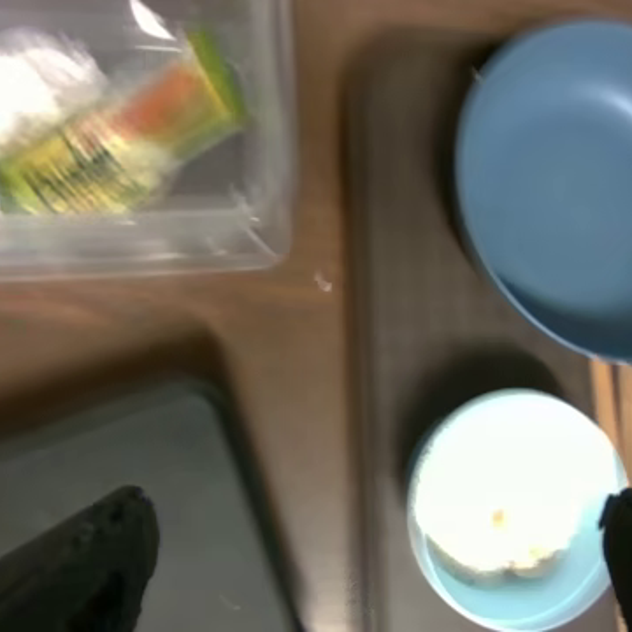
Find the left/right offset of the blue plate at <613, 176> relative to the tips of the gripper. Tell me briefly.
Just about 6.1 in to the right.
